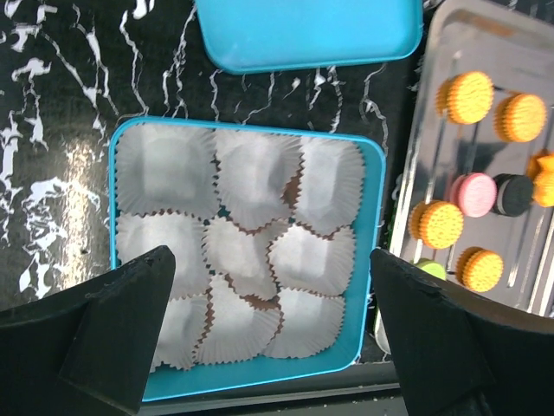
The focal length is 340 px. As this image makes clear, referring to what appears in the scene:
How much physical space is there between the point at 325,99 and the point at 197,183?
12.7cm

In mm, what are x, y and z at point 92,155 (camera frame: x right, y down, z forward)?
(-131, -39, 235)

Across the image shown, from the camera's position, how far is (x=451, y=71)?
1.036 ft

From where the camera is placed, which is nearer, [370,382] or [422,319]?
[422,319]

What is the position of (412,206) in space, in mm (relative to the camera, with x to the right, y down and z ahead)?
(132, -4, 331)

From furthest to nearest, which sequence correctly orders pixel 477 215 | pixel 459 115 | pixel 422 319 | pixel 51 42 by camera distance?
1. pixel 477 215
2. pixel 459 115
3. pixel 51 42
4. pixel 422 319

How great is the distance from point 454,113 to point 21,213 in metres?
0.37

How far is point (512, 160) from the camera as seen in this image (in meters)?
0.36

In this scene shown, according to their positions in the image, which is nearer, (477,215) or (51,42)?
(51,42)

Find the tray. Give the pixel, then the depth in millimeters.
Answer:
(433,52), 295 millimeters

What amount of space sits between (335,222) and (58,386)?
232mm

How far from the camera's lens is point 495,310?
0.264 ft

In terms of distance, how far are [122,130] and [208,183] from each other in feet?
0.24

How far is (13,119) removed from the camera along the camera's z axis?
0.710ft

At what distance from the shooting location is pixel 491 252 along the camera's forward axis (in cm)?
36.4

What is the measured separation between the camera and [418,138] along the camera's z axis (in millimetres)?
308

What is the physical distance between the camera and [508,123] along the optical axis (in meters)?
0.34

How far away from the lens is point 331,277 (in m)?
0.29
